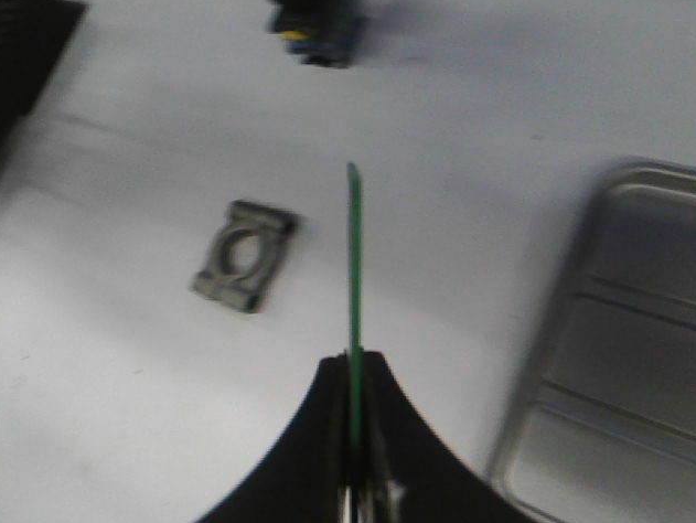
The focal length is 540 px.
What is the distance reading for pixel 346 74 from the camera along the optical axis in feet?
0.963

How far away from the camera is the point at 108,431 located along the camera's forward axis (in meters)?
0.296

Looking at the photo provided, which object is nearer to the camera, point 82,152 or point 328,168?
point 328,168

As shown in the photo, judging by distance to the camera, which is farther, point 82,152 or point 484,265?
point 82,152

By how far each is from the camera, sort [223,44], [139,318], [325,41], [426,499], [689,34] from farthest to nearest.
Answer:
[223,44] → [139,318] → [325,41] → [689,34] → [426,499]

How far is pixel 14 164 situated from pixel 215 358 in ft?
0.773

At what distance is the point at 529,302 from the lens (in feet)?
0.746

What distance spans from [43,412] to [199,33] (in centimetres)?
24.9

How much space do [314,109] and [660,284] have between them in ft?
0.610

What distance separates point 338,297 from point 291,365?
0.130 ft

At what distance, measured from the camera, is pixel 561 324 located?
21.7cm

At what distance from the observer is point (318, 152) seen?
0.288m

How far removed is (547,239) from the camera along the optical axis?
0.231 meters

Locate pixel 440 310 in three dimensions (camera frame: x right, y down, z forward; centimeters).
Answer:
(4.1, 2.2, 24.1)

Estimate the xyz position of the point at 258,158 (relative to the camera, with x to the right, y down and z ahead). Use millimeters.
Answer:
(-50, -58, 303)

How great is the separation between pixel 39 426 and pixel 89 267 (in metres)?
0.095

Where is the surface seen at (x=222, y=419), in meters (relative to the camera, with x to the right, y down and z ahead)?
(-0.062, 0.078, 0.270)

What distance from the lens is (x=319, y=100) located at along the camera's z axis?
29.6 cm

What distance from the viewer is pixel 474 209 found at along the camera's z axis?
0.246 m

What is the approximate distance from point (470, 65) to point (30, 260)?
298 mm

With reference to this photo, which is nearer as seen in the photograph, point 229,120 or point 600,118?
point 600,118

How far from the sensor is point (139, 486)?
0.279 m

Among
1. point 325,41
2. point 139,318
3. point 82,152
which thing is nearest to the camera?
point 325,41
